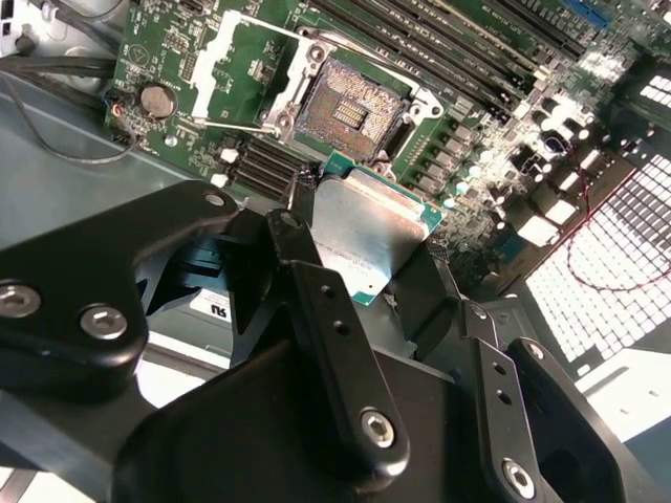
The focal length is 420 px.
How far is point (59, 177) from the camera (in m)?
0.234
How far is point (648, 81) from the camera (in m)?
0.242
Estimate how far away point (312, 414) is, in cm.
6.8
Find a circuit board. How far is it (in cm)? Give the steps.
Position in the image: (462, 96)
Opposite edges: (131, 126), (590, 126)
Apparent size = 590 − 131 = 459 px
Physical size ≈ 30.4 cm
Distance = focal length × physical size ÷ apparent size = 420 × 30.4 ÷ 459 = 27.8 cm
